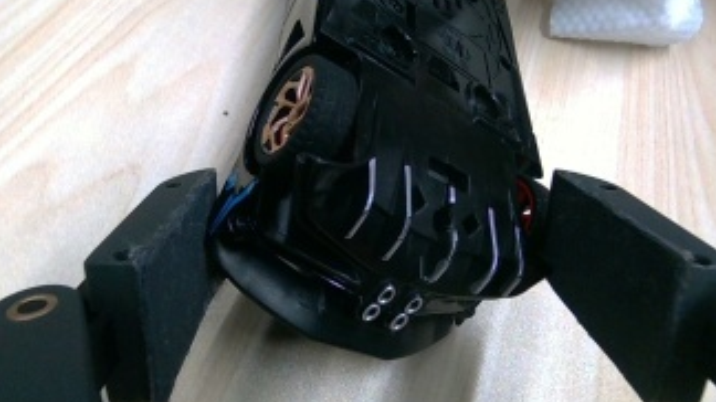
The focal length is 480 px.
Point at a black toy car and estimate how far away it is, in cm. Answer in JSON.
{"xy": [370, 228], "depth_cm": 7.1}
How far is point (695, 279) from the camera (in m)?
0.063
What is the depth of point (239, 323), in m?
0.113
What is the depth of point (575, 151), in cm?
15.4
